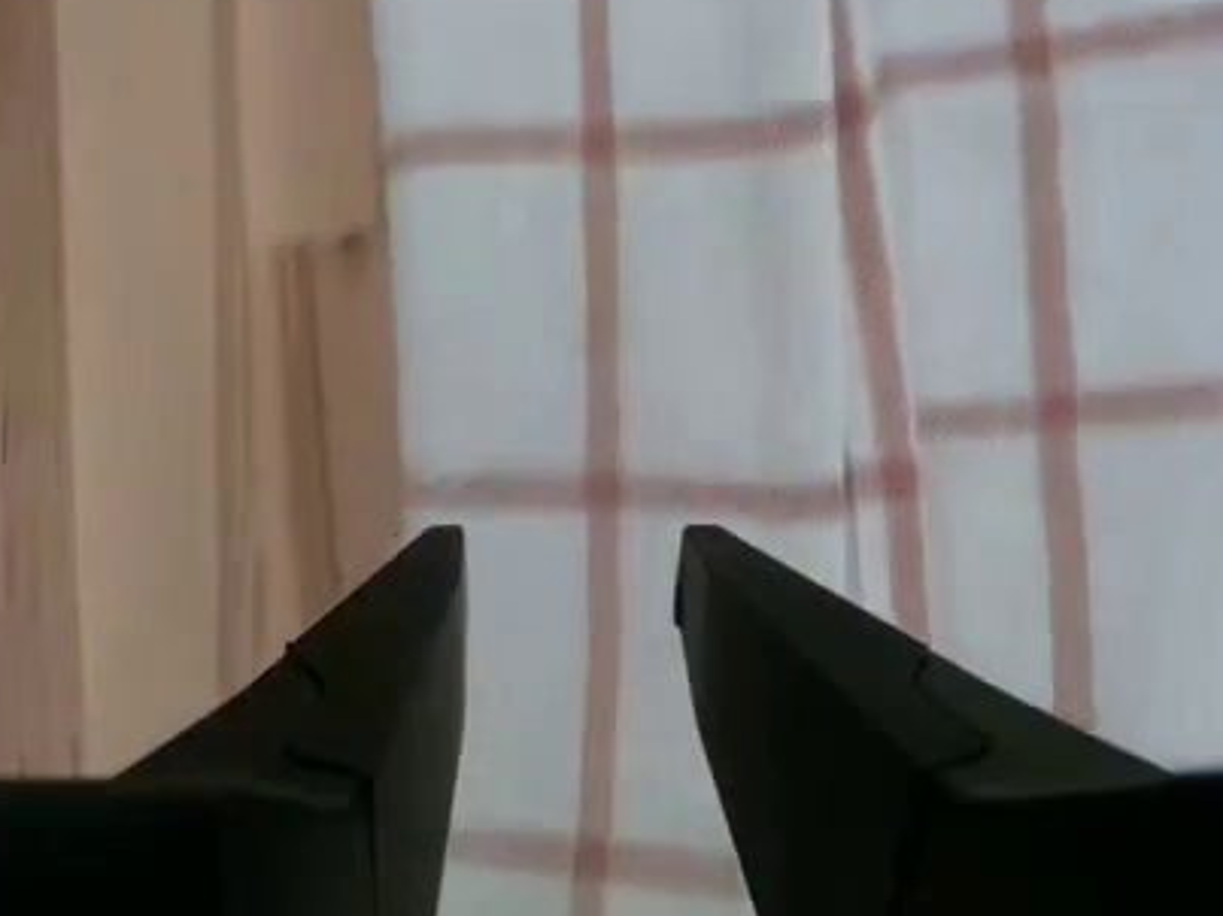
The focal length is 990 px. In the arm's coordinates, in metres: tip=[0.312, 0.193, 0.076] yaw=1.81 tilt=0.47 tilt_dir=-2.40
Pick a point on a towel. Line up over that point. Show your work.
Towel: at (921, 313)
Going straight down, the gripper lands at: (648, 525)
Gap right in the image ≈ 0.050 m
Gap up in the image ≈ 0.040 m
Image right, in the arm's axes = (cos(yaw), sin(yaw)) = (cos(1.81), sin(1.81)) = (-0.237, 0.972)
Image up, in the arm's axes = (-sin(yaw), cos(yaw)) = (-0.972, -0.237)
Move = gap right × image right + gap up × image up = 0.050 × (-0.237, 0.972) + 0.040 × (-0.972, -0.237) = (-0.051, 0.039) m
Target = tip + move = (0.312, 0.193) + (-0.051, 0.039) = (0.261, 0.232) m
Length of the move = √((-0.051)² + 0.039²) = 0.064 m
Lined up to begin with (within 0.02 m)? 0.064 ≥ 0.02, so no
